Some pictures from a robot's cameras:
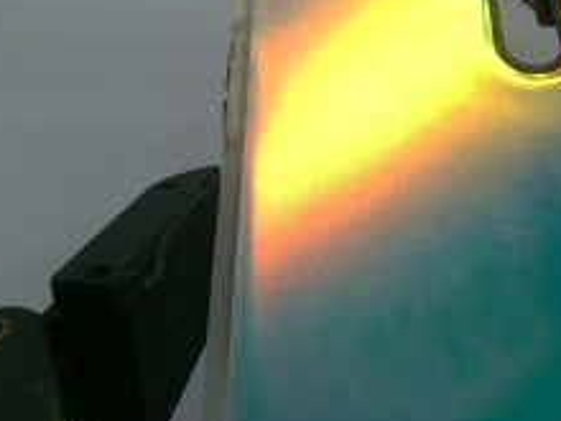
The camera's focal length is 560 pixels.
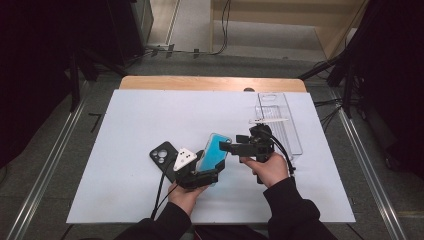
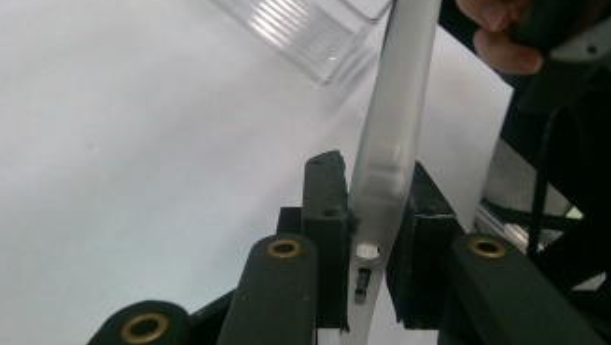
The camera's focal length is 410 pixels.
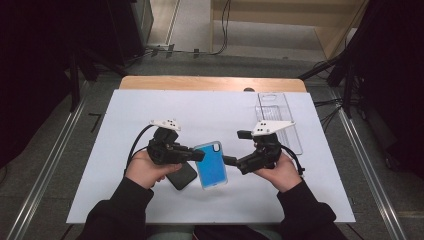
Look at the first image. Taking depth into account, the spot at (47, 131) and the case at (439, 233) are 165 mm apart.
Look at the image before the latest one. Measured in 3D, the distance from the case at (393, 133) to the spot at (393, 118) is 4 mm.
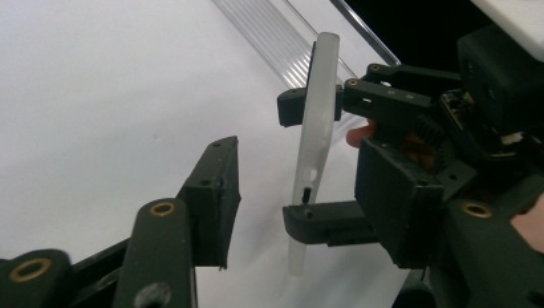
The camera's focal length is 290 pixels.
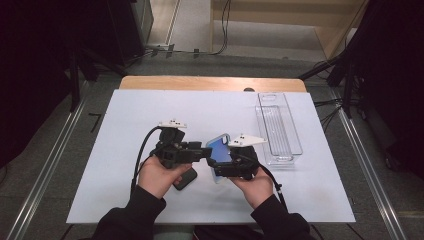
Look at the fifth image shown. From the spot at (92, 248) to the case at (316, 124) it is 172 mm.
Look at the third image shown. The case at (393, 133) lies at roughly 85 mm from the camera.
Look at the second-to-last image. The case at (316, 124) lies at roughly 103 mm from the camera.
